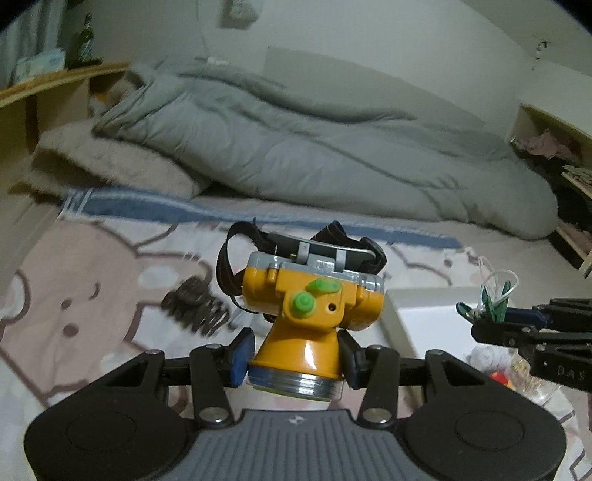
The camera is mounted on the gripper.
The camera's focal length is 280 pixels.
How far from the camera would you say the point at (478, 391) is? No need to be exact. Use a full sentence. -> The distance between the lens and the point at (478, 391) is 0.06 m.
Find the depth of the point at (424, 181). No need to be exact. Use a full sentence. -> Judging by eye, the point at (424, 181) is 0.73 m from the camera.
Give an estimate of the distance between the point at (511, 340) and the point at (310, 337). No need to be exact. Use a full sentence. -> The distance of the point at (511, 340) from the point at (310, 337) is about 0.17 m.
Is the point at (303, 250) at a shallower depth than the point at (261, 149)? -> Yes.
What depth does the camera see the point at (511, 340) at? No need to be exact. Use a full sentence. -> The point at (511, 340) is at a depth of 0.16 m.
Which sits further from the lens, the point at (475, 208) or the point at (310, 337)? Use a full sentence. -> From the camera's viewpoint, the farther of the point at (310, 337) and the point at (475, 208) is the point at (475, 208).
